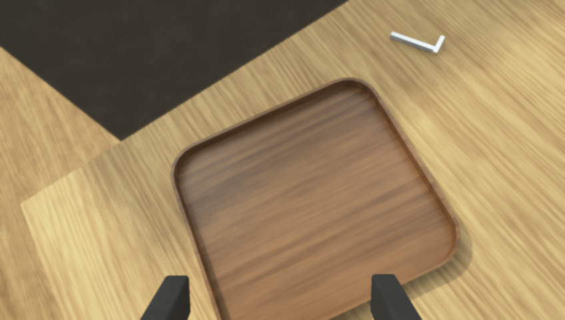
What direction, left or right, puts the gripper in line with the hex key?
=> Right.
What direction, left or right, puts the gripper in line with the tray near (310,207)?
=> Right.
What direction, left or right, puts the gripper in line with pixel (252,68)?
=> Left.
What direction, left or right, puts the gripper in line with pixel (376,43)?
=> Right.
